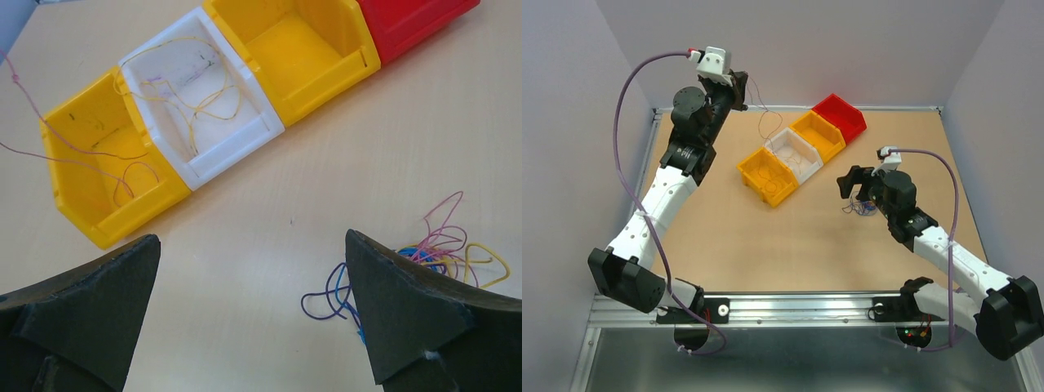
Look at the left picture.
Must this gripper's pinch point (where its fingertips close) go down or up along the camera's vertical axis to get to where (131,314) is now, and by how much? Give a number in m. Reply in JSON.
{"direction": "down", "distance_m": 0.023}

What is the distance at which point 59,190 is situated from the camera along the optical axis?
0.33 meters

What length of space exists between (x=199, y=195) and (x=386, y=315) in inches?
11.86

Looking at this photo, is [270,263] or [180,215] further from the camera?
[180,215]

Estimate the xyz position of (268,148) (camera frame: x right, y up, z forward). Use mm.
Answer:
(7, 58, 373)

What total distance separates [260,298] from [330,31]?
1.011 ft

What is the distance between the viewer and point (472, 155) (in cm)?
30.3

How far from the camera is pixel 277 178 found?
14.01 inches

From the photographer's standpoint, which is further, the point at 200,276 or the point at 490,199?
the point at 200,276

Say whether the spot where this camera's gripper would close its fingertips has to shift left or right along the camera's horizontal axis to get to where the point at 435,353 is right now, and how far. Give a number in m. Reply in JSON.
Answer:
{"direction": "right", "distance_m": 0.044}

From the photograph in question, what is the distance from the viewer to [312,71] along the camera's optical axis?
391 mm

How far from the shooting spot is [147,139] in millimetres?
327

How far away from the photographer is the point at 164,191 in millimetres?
345

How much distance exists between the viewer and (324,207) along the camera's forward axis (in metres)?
0.33

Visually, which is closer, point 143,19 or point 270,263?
point 270,263

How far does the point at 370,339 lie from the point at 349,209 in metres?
0.21

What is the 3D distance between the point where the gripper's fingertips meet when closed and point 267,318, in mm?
182

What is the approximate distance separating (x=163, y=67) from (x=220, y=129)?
0.11 m

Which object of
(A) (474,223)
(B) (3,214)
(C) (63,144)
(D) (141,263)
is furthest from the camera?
(B) (3,214)

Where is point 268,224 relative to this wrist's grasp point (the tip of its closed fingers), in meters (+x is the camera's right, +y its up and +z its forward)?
(0.012, -0.008, 0.190)

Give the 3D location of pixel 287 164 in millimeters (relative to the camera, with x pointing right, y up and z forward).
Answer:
(28, 37, 358)

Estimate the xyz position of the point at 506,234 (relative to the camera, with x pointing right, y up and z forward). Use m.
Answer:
(0.208, -0.030, 0.271)

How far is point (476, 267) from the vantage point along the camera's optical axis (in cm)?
26.9

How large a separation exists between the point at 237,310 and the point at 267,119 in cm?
19.7

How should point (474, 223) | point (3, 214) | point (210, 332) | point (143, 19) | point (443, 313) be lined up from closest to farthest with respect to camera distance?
point (443, 313) → point (474, 223) → point (210, 332) → point (3, 214) → point (143, 19)

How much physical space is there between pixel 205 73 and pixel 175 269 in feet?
0.88

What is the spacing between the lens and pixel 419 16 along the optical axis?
1.077ft
